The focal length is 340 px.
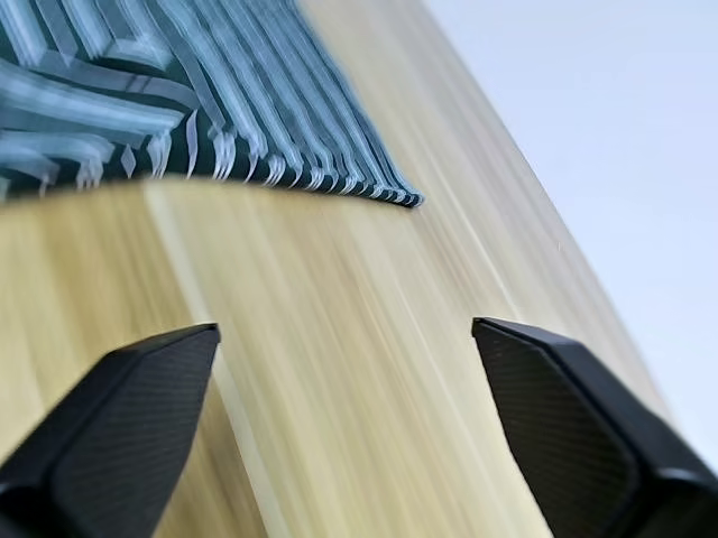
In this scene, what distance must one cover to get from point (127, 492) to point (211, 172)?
0.173 metres

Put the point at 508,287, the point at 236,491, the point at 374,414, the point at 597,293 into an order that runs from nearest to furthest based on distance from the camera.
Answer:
the point at 236,491 → the point at 374,414 → the point at 508,287 → the point at 597,293

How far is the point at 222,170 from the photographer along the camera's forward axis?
19.8cm

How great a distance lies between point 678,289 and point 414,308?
50.0 centimetres

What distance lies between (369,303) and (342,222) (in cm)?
6.6

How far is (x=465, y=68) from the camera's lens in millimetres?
615

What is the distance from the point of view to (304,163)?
24.1 cm

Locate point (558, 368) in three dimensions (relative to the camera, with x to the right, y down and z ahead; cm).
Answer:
(3.8, 1.5, 6.4)

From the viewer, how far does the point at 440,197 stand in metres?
0.363

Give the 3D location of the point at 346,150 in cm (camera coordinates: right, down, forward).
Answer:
(-0.8, -11.5, 28.4)

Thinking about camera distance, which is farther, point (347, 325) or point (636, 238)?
point (636, 238)

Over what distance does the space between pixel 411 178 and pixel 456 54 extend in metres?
0.444

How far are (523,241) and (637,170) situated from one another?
23.7cm

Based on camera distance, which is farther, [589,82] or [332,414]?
[589,82]

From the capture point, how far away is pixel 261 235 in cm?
20.0

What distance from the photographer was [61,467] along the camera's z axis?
0.048 metres

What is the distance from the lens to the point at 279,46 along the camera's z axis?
0.303 m

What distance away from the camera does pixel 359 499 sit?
0.533 ft

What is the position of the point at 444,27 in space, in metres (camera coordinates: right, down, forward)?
(0.170, -0.496, 0.646)

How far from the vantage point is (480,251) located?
1.185 feet

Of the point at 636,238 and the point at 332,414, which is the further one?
the point at 636,238

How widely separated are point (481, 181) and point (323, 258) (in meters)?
0.328

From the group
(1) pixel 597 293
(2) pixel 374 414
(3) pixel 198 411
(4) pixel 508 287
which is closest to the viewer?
(3) pixel 198 411
